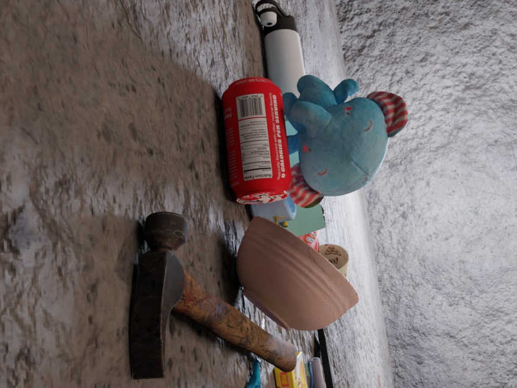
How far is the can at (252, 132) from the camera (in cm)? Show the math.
Edge pixels: (250, 77), (261, 203)
Physical size ≈ 15.3 cm
Size in the image = √((261 − 250)² + (203 − 77)²) = 126 px
Focal length ≈ 560 px
Distance = focal length × physical size ÷ size in the image = 560 × 15.3 ÷ 126 = 68.0 cm
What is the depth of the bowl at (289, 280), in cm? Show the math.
Edge pixels: (249, 222), (353, 307)
Physical size ≈ 15.0 cm
Size in the image = √((353 − 249)² + (307 − 222)²) = 134 px
Distance = focal length × physical size ÷ size in the image = 560 × 15.0 ÷ 134 = 62.7 cm
